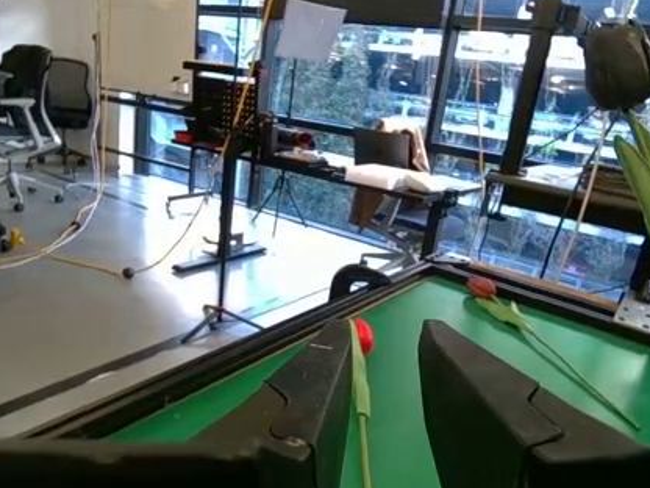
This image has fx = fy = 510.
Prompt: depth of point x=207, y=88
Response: approx. 257.7 centimeters

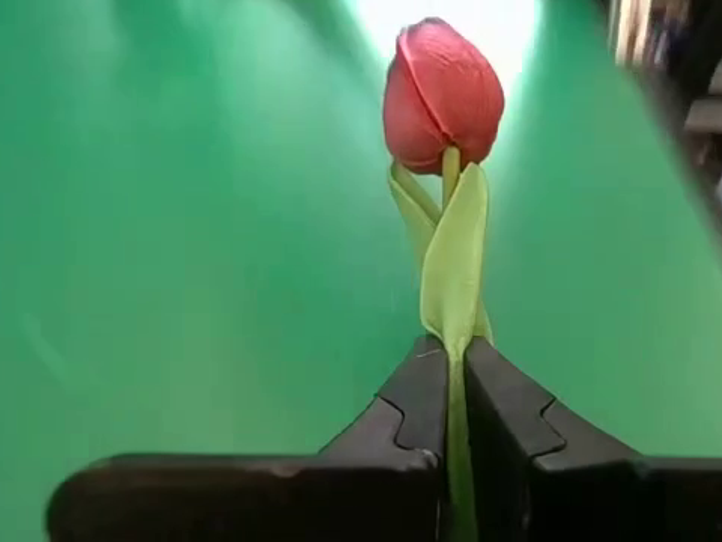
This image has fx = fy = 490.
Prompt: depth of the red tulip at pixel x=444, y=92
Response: approx. 11.9 centimeters

